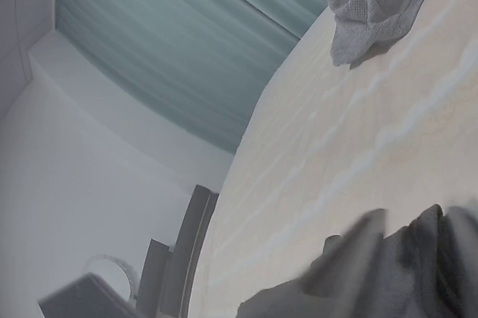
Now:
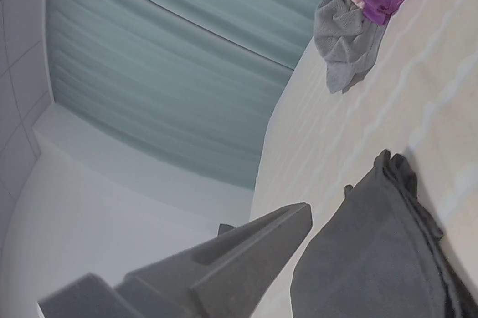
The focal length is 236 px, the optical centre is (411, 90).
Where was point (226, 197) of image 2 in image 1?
[209, 158]
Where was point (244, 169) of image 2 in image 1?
[231, 131]
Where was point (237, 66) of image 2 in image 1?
[243, 24]
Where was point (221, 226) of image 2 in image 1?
[197, 189]
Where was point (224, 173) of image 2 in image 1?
[211, 133]
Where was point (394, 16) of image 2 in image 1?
out of view
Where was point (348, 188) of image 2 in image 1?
[331, 241]
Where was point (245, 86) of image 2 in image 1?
[248, 47]
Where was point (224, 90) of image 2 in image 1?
[226, 47]
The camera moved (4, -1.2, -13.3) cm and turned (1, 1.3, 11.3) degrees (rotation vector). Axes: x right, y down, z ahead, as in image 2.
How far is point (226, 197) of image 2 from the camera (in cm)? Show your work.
Match in image 1: (209, 158)
Lens distortion: too large to triangulate
Depth ~ 192.9 cm
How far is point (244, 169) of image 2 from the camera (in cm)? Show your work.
Match in image 1: (231, 131)
Lens distortion: too large to triangulate
Depth ~ 202.4 cm
